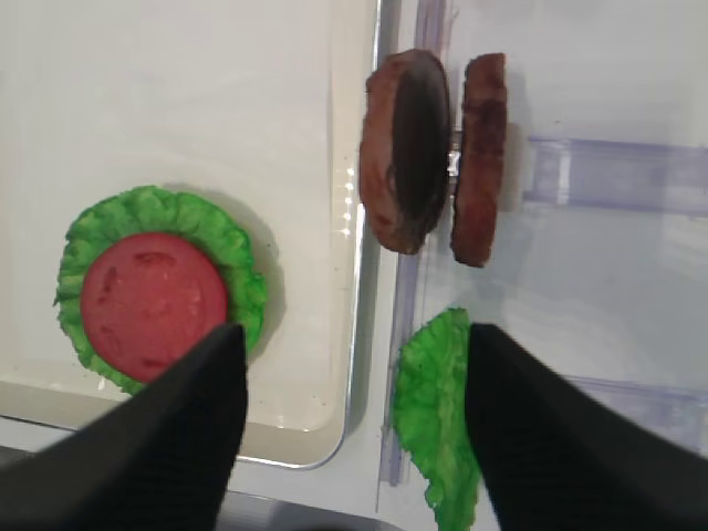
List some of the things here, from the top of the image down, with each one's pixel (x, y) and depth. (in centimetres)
1. brown burger patty: [485, 96], 19.3 cm
2. white tray: [253, 108], 29.7 cm
3. brown burger patty: [404, 147], 21.1 cm
4. green lettuce leaf: [189, 217], 28.8 cm
5. red tomato slice: [149, 298], 28.9 cm
6. green lettuce leaf: [428, 413], 29.2 cm

